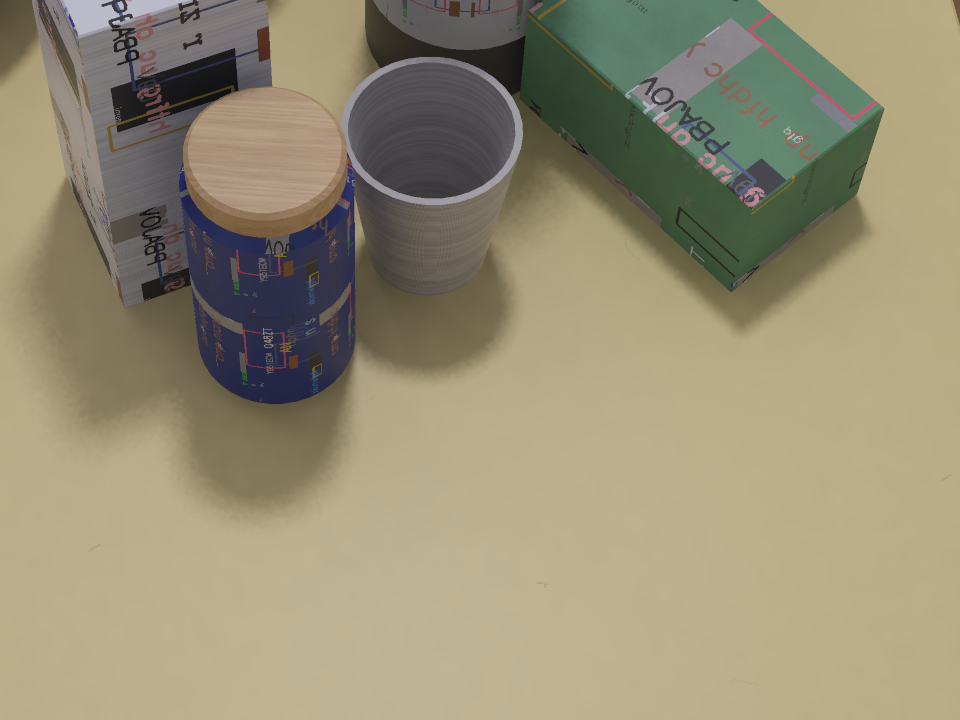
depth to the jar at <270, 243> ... 849 mm
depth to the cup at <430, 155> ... 983 mm
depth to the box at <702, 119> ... 956 mm
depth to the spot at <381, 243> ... 953 mm
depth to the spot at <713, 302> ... 988 mm
